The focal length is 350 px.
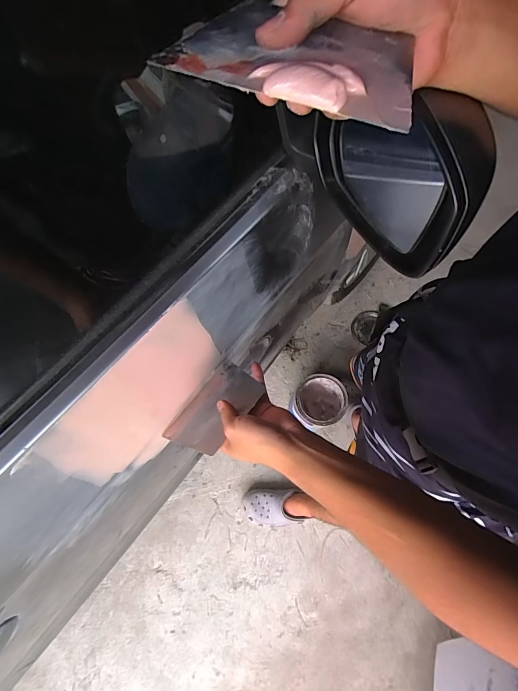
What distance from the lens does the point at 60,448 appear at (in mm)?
336

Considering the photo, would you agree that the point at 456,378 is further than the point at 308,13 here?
Yes

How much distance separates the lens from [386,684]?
1040 millimetres

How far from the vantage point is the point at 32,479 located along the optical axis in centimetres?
32.3

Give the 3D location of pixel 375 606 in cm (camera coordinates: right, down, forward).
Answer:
(38.3, 86.0, 110.7)

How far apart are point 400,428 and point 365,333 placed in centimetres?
101.2

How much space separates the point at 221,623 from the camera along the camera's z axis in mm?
1073

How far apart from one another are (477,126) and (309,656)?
4.540 ft

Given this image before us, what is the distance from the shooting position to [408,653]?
1066 millimetres

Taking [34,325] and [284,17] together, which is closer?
[284,17]

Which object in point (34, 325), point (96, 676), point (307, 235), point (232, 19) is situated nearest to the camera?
point (232, 19)

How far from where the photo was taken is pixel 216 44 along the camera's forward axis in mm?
217

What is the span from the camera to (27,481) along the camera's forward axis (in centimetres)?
32.0

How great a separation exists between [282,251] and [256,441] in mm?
274

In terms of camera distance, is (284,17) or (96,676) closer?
(284,17)

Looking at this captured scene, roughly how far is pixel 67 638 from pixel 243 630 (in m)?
0.559

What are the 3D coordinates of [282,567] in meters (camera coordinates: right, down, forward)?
(0.081, 0.745, 1.131)

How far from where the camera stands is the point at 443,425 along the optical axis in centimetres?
34.1

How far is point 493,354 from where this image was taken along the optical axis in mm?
263

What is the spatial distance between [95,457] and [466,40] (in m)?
0.464

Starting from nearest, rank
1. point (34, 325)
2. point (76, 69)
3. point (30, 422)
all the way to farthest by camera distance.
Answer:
point (30, 422), point (76, 69), point (34, 325)

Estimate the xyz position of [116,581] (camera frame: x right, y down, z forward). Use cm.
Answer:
(-47.3, 78.6, 110.6)

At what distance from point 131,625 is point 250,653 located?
15.36 inches
